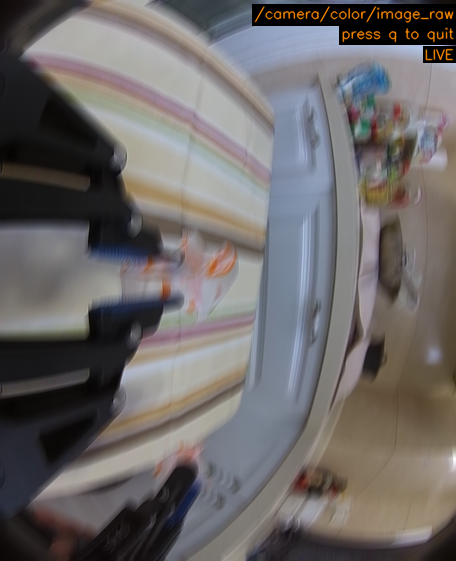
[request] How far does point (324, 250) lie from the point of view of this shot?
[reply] 56.1 cm
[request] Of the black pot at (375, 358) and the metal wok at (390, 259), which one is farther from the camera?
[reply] the black pot
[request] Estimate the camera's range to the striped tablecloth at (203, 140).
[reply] 27.3 cm
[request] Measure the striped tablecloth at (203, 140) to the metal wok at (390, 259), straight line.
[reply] 67.8 cm
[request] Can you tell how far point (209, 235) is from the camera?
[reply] 31.2 cm
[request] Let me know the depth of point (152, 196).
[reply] 22.5 cm
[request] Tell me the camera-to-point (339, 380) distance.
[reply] 59.0 cm
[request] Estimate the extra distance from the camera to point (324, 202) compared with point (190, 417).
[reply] 22.4 cm
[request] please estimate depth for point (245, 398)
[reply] 81.3 cm
